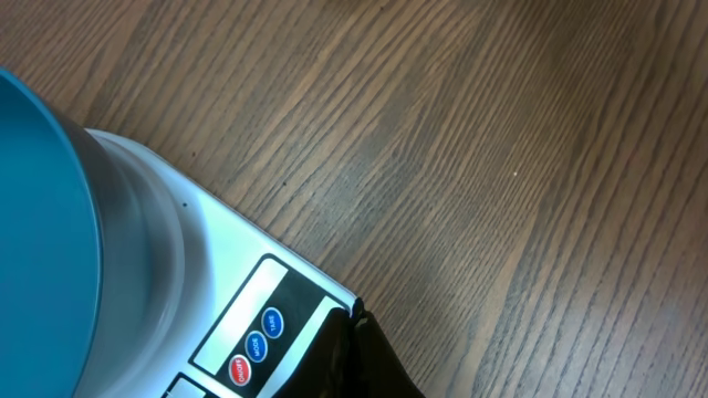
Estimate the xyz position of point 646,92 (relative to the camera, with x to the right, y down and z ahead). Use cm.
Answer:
(18.3, -6.8, 22.4)

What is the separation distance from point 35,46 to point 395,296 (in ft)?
0.90

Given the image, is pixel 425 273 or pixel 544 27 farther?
pixel 544 27

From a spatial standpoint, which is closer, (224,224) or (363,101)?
(224,224)

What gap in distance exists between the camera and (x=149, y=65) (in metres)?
0.23

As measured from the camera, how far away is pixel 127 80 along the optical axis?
0.22 meters

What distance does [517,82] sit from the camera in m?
0.23

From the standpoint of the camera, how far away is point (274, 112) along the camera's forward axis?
0.22 m

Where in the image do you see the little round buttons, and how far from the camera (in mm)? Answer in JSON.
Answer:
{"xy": [260, 338], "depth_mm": 184}

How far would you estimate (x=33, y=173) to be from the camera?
0.557 ft

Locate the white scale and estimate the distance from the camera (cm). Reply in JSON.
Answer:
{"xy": [166, 254], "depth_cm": 17.0}

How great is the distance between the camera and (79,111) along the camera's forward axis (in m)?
0.22

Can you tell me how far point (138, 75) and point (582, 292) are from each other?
0.30m

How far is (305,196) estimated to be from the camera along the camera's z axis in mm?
214

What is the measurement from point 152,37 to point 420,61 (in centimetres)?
17.2

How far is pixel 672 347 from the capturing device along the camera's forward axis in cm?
20.4

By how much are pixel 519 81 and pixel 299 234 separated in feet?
0.55

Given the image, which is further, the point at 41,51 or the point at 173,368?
the point at 41,51

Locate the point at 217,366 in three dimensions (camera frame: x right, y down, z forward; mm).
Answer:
(-70, 85, 181)
